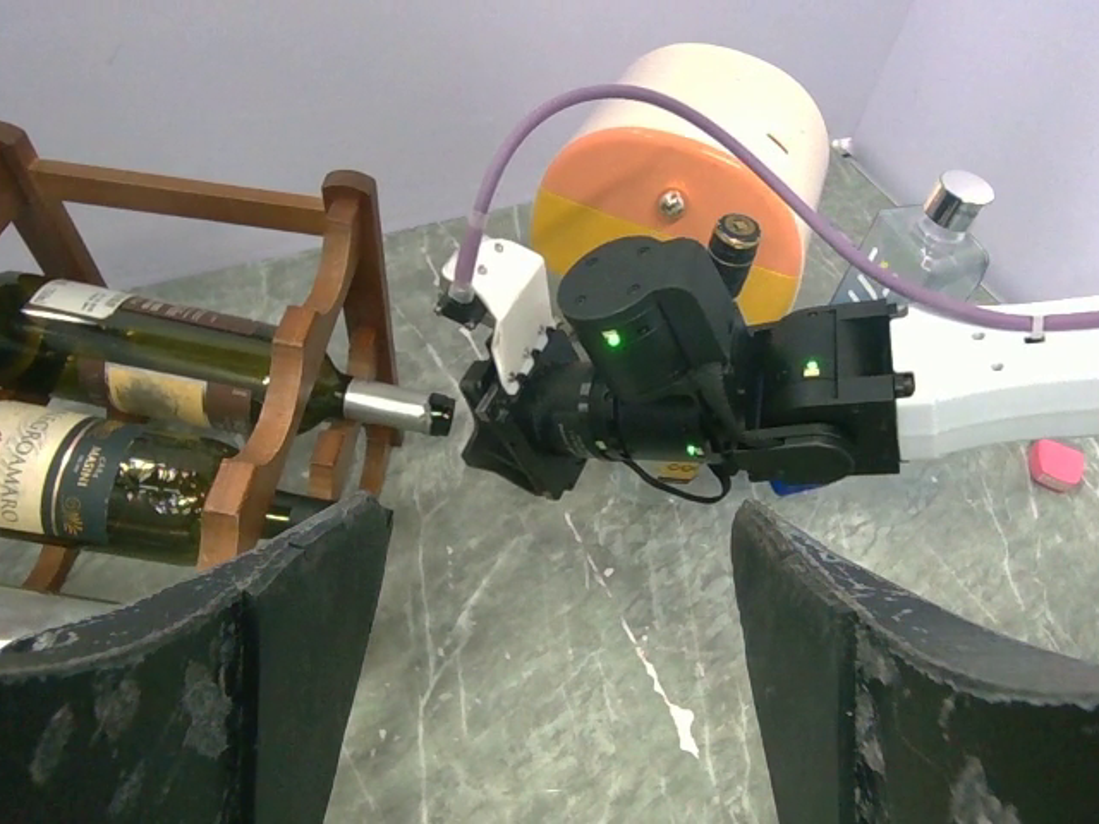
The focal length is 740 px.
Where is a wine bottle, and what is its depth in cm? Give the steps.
Pixel: (24, 471)
Edge pixels: (30, 539), (51, 409)
Apparent size = √((51 - 30)² + (539 - 409)²) = 132 px
Real size ≈ 7.0 cm
Depth = focal length × real size / apparent size = 740 × 7.0 / 132 = 39.2 cm
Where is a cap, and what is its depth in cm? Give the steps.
Pixel: (960, 196)
Edge pixels: (935, 222), (978, 176)
Apparent size = √((978 - 935)² + (222 - 176)²) = 63 px
Real size ≈ 3.7 cm
Depth = focal length × real size / apparent size = 740 × 3.7 / 63 = 43.5 cm
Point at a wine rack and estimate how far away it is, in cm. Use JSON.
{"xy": [14, 187], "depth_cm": 43.5}
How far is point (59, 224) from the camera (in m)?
0.469
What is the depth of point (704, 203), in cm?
55.7
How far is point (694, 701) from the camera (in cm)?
54.8
